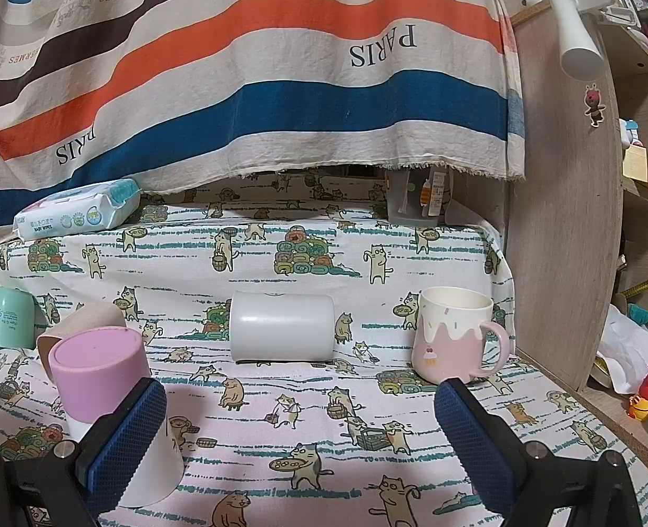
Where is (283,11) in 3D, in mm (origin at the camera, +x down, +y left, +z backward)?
(-322, 44, -317)

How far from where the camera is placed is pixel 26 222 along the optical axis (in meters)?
0.333

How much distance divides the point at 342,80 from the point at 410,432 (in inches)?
16.56

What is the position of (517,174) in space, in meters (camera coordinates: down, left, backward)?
(-0.122, -0.259, -0.363)

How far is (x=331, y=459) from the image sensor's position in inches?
8.27

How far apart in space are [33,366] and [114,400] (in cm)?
26.0

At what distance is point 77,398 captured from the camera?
12.6 centimetres

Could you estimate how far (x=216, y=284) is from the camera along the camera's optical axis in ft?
1.309

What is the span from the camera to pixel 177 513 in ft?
0.471

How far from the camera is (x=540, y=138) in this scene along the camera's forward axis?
0.340 metres

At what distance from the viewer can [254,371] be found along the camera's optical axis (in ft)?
1.092

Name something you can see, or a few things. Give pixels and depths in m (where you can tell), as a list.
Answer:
- pink-and-white mug (104, 378): 0.133 m
- mint cup (8, 315)
- white cup (283, 325): 0.331 m
- pink drip-pattern mug (453, 342): 0.298 m
- floor (641, 433)
- beige square cup (83, 323)

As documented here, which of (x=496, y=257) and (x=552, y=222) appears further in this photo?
(x=496, y=257)

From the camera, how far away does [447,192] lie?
0.448 m

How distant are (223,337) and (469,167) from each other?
1.261ft

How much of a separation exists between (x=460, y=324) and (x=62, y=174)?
2.150 feet

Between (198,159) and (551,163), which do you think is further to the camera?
(198,159)

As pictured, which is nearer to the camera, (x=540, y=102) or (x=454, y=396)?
(x=454, y=396)
